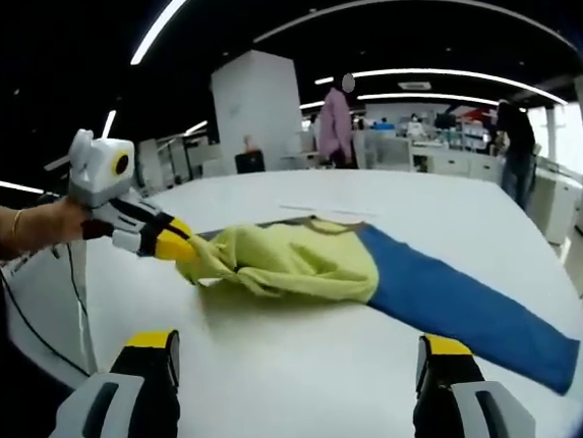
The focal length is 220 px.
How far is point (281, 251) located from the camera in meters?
0.26

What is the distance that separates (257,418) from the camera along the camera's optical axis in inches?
4.42

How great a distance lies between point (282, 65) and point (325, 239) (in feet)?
11.71

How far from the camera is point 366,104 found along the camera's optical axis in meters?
5.45

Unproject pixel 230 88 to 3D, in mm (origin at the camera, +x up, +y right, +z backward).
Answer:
(2019, -927, -2779)

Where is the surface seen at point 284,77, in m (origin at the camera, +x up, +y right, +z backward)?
(2.283, -0.120, -2.950)

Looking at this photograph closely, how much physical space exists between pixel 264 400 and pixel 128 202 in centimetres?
25.4

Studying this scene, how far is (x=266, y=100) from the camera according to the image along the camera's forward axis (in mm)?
2773

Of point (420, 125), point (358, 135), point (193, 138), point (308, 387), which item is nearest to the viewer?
point (308, 387)

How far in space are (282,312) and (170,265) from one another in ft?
0.92

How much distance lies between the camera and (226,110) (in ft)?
9.76

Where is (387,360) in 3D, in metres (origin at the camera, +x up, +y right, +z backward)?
(-0.123, 0.085, -0.148)

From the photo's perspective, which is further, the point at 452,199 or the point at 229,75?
the point at 229,75

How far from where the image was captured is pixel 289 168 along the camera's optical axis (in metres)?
3.04

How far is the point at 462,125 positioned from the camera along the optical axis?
3.73m

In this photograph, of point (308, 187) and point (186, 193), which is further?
point (186, 193)

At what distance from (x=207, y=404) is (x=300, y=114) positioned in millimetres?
3745

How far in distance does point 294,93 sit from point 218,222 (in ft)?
11.02

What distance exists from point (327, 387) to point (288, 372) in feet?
0.12

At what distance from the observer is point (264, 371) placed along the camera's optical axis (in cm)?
15.8

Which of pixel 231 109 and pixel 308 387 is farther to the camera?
pixel 231 109

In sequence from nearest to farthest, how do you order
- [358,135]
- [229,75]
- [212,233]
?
[212,233] → [358,135] → [229,75]

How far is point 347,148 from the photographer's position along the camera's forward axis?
1.71 meters
